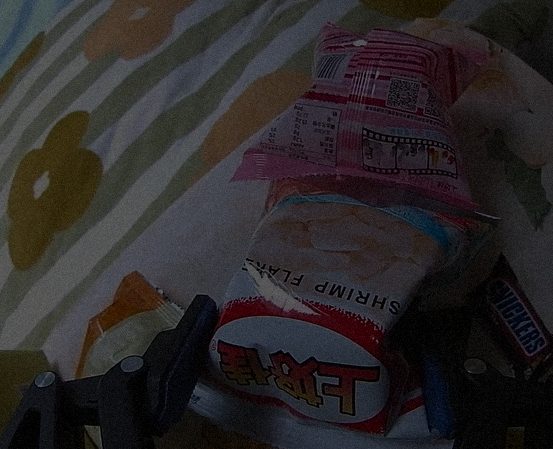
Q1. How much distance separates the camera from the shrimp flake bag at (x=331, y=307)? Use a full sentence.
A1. The z-distance from the camera to the shrimp flake bag at (x=331, y=307) is 78 mm.

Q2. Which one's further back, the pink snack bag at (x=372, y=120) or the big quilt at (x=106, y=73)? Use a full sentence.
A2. Of the pair the pink snack bag at (x=372, y=120) and the big quilt at (x=106, y=73), the one farther out is the big quilt.

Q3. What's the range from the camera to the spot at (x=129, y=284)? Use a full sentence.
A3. From where the picture was taken, the spot at (x=129, y=284) is about 163 mm away.

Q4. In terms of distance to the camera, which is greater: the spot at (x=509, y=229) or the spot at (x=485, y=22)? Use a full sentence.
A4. Of the spot at (x=509, y=229) and the spot at (x=485, y=22), the one farther from the camera is the spot at (x=485, y=22).

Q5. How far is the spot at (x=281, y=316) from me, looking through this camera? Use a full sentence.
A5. The scene depth at the spot at (x=281, y=316) is 79 mm.

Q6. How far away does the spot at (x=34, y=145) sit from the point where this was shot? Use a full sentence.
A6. The scene depth at the spot at (x=34, y=145) is 486 mm.

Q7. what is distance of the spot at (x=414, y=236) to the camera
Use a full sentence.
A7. Judging by eye, the spot at (x=414, y=236) is 94 mm from the camera.

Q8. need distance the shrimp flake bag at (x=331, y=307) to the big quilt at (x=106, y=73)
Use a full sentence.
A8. The vector from the shrimp flake bag at (x=331, y=307) to the big quilt at (x=106, y=73) has a length of 618 mm.

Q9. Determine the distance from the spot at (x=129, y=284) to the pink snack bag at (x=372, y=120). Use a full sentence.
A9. The actual distance between the spot at (x=129, y=284) and the pink snack bag at (x=372, y=120) is close to 149 mm.

